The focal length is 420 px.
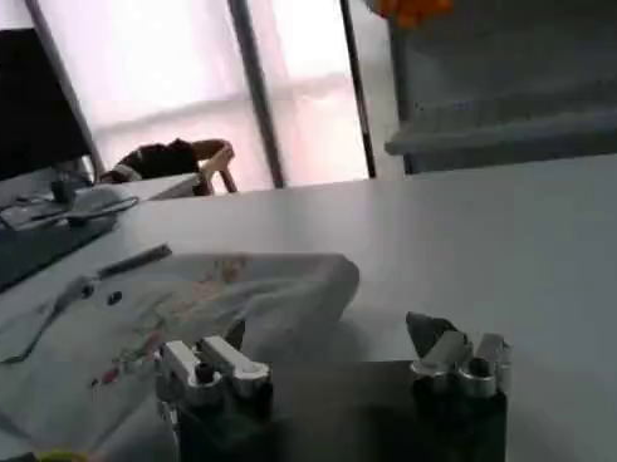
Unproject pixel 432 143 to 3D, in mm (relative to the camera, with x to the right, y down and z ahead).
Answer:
(320, -224, 1067)

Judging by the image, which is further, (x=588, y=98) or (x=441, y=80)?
(x=441, y=80)

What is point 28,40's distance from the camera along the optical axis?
1043mm

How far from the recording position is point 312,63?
1737 millimetres

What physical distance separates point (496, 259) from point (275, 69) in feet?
5.521

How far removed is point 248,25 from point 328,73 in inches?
16.32

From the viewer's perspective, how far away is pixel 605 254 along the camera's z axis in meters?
0.297

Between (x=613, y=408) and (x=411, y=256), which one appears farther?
(x=411, y=256)

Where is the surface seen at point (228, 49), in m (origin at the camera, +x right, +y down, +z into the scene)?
(-0.362, -0.817, 1.895)

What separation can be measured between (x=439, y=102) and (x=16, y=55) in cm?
120.0

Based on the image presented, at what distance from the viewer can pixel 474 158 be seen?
138.4 cm

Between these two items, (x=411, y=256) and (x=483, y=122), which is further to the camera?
(x=483, y=122)

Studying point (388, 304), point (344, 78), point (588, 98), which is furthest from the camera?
point (344, 78)

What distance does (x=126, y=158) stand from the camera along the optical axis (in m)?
1.881

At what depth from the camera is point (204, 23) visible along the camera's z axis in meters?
1.888

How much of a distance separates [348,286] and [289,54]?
168.5 centimetres

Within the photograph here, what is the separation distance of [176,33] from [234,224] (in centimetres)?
174.3

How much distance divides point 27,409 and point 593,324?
34.3 centimetres

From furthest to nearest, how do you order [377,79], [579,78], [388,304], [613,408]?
[377,79]
[579,78]
[388,304]
[613,408]

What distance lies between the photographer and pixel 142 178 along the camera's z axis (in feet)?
6.196

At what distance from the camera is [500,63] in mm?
1273

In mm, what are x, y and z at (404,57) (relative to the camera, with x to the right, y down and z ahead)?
(316, -574, 1375)

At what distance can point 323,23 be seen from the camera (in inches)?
64.98
